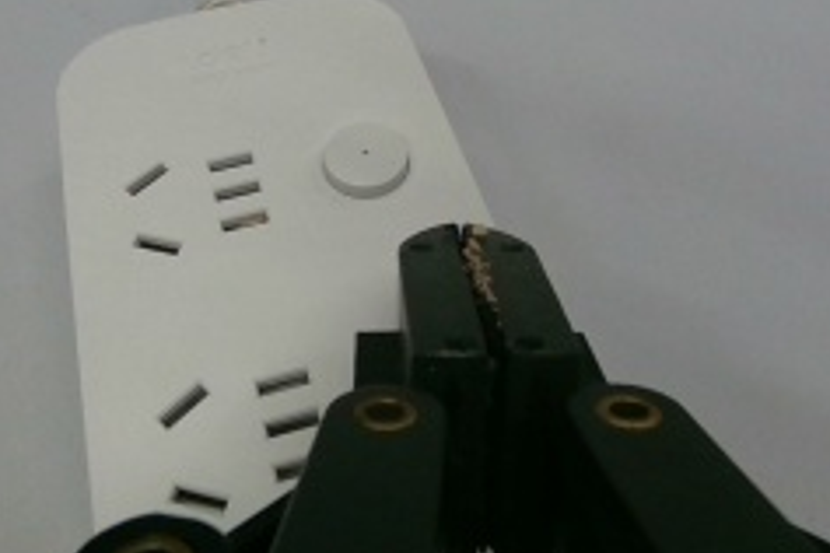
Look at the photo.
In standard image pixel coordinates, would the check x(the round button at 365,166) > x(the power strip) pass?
yes

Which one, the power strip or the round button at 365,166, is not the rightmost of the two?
the power strip

